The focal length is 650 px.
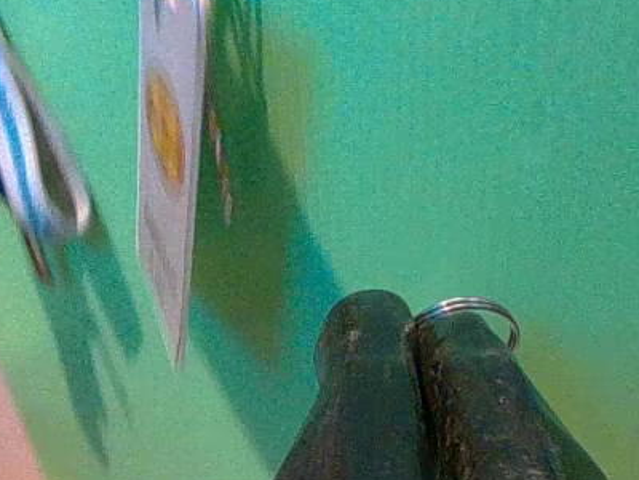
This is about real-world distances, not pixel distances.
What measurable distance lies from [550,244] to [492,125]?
2.3 centimetres

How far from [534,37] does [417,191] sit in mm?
36

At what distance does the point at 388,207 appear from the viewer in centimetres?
13.3

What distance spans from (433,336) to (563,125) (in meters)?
0.043

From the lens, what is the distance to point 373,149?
0.130 metres

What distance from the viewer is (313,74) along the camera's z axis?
13.2 cm

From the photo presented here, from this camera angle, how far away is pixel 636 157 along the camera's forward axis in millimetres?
99

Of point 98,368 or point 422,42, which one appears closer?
point 422,42

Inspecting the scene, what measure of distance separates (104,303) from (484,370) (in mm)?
176

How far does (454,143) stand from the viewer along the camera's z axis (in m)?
0.118

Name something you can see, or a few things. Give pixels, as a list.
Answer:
- key ring [468,316]

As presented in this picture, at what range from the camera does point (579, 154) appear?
0.104 m

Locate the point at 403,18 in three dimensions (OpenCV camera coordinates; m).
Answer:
(0.015, -0.039, 0.116)

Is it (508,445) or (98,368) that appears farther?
(98,368)

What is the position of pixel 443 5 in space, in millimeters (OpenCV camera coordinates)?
(21, -39, 110)

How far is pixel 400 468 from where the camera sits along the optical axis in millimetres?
60

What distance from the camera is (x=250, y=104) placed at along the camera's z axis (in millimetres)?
146

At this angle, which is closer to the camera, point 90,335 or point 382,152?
point 382,152
